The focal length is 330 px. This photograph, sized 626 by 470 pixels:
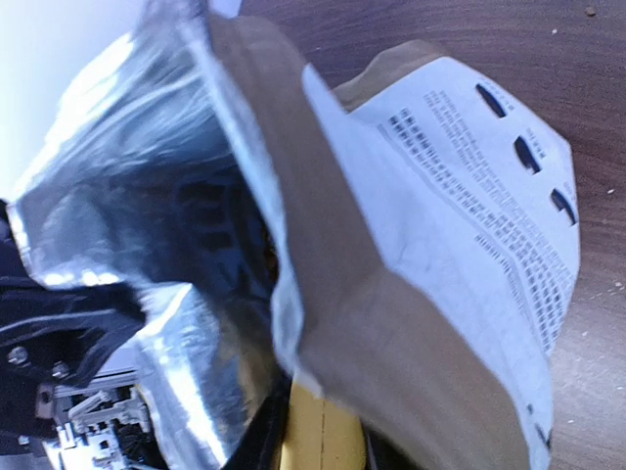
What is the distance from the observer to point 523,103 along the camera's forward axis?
243 mm

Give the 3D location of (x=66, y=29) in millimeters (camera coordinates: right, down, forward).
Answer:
(-460, -369, 403)

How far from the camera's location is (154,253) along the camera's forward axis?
0.09m

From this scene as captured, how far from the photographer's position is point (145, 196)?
95 mm

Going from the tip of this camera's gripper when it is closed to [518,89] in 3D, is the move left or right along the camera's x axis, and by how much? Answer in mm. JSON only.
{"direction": "right", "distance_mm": 181}

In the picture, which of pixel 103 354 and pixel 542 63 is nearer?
pixel 103 354

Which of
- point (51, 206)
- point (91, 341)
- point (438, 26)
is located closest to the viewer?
point (51, 206)

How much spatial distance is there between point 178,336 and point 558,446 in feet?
1.11

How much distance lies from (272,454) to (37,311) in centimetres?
7.6

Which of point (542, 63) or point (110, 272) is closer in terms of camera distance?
point (110, 272)

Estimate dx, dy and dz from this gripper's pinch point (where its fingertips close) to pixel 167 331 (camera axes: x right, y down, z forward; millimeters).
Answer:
(-48, -24, 1)

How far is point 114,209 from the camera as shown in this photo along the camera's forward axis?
87 millimetres

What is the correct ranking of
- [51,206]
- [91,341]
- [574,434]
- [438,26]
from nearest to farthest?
[51,206] < [91,341] < [574,434] < [438,26]

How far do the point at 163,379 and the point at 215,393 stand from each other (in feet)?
0.06

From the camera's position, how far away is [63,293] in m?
0.07

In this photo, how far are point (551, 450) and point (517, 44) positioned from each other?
386 mm

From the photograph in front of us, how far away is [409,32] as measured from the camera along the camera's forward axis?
320 millimetres

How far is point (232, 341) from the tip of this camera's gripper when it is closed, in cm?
3.5

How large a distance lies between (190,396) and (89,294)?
4.3 cm

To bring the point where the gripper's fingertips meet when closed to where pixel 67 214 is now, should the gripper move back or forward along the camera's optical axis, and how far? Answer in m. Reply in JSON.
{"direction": "back", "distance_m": 0.017}

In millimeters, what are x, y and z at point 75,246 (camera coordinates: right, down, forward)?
(-67, 4, 75)

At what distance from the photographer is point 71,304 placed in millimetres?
74

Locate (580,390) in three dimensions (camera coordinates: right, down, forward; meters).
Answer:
(0.230, 0.138, 0.205)

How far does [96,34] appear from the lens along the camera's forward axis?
0.45m

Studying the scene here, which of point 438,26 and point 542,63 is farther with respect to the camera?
point 438,26

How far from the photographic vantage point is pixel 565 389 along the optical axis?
8.46 inches
